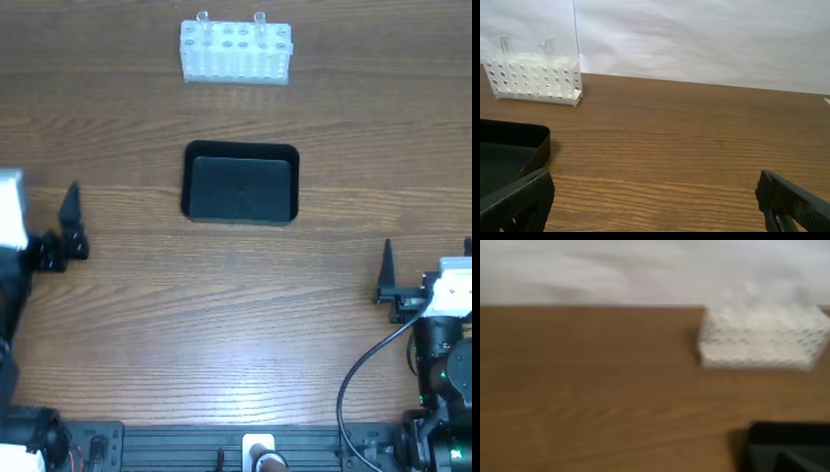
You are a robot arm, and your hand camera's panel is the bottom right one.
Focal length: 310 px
Q: What's the remaining forward stroke to the rack located at (765,336)? I need it in meters. Just the number.
A: 0.358
Q: left or right of the gripper, the rack located at (765,336)?
A: right
